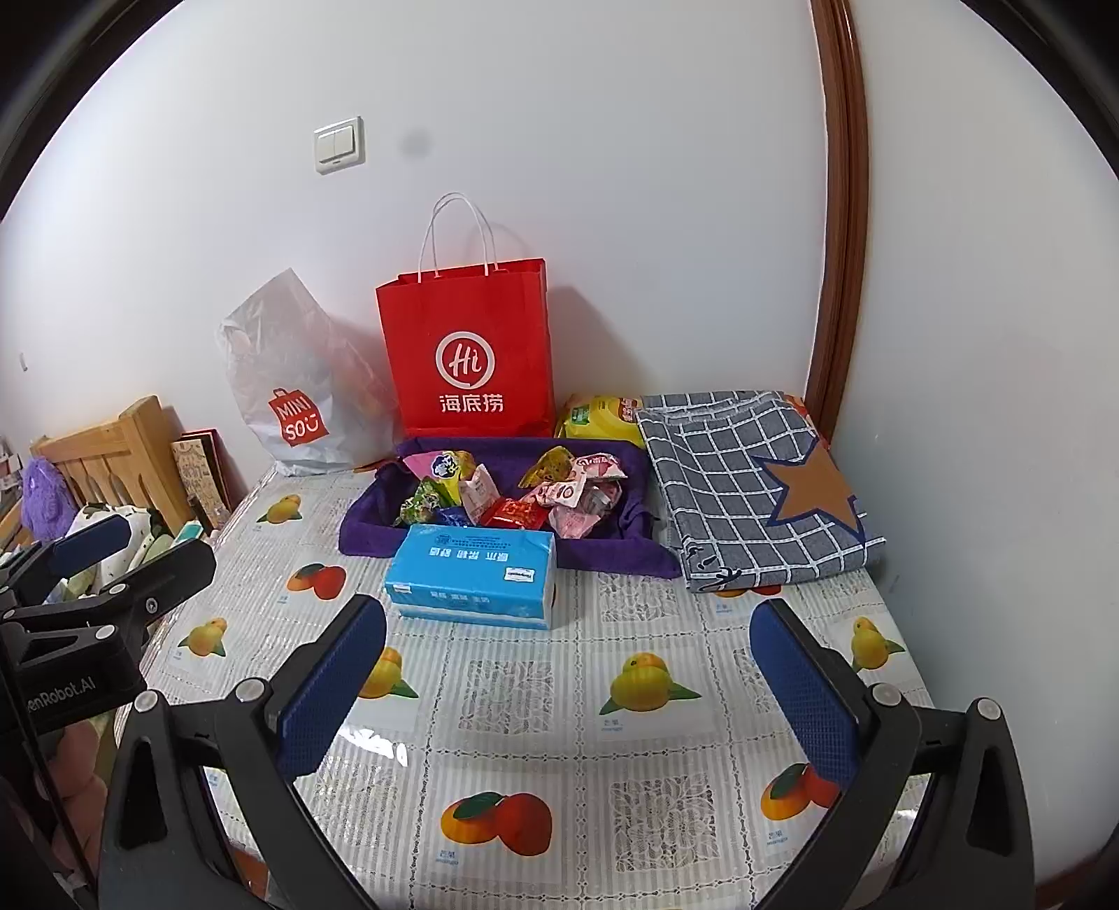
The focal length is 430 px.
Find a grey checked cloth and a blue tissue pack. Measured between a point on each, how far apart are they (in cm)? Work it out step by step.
Grey checked cloth: pixel (713, 444), depth ≈ 58.7 cm
Blue tissue pack: pixel (487, 576), depth ≈ 37.3 cm
Offset in the image plane ≈ 30.8 cm
Depth offset = 58.7 - 37.3 = 21.4 cm
Straight-line distance = √(offset in the image plane² + depth offset²) = √(30.8² + 21.4²) = 37.5 cm
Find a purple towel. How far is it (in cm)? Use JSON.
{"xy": [619, 544], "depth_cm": 43.4}
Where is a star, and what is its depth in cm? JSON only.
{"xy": [813, 484], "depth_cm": 49.5}
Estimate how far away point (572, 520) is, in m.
0.468
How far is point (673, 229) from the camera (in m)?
0.555
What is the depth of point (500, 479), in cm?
58.7
